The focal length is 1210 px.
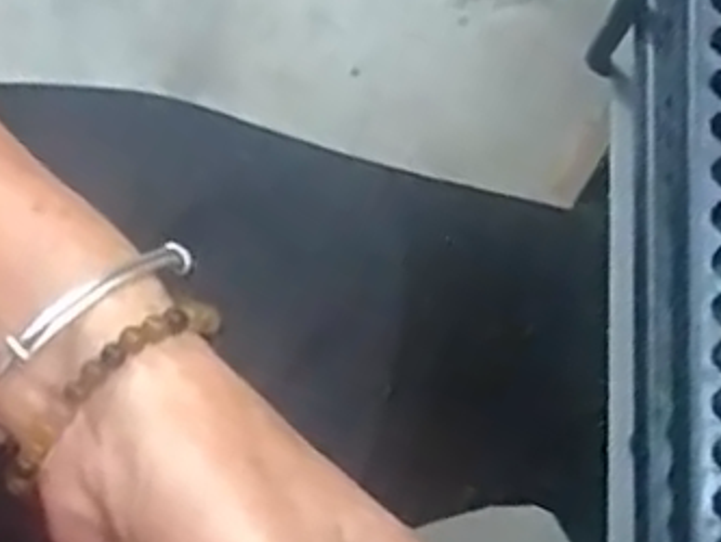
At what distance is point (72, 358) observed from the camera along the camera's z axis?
26.4 centimetres

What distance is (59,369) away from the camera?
0.267m

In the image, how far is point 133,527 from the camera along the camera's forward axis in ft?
0.820

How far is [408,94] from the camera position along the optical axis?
1095 mm

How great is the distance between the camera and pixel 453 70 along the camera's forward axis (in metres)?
1.092

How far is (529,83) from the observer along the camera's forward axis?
1.088 metres

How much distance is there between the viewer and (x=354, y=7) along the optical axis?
1.096 m

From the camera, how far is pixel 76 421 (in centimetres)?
25.8

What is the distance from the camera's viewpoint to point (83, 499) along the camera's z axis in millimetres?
262
